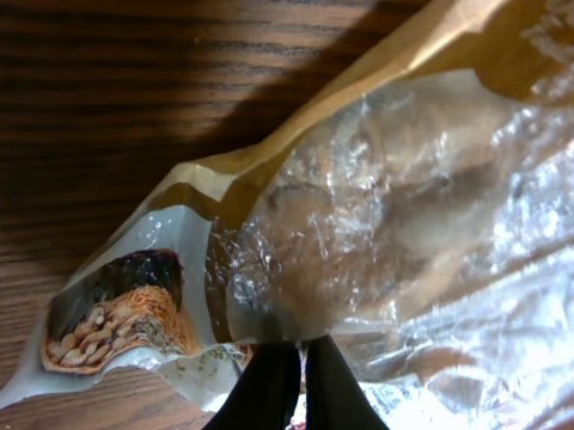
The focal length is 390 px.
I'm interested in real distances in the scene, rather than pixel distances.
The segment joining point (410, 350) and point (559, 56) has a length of 99 mm.
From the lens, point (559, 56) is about 100 mm away.
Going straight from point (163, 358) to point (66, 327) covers 24 mm.
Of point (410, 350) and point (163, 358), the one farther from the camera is point (410, 350).
